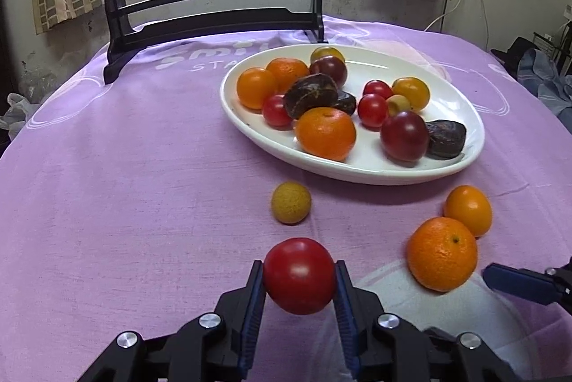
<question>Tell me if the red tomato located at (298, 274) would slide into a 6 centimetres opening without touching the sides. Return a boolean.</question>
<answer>true</answer>
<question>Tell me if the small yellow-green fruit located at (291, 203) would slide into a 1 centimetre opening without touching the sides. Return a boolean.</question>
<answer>false</answer>
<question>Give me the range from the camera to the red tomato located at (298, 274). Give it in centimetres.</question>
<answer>Estimated at 10.2 centimetres.</answer>
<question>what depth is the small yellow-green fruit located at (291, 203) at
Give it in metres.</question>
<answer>It's roughly 0.165 metres from the lens.</answer>
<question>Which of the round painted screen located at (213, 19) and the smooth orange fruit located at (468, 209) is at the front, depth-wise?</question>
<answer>The smooth orange fruit, by the look of it.</answer>
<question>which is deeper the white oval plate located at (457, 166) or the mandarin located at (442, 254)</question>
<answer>The white oval plate is further away.</answer>
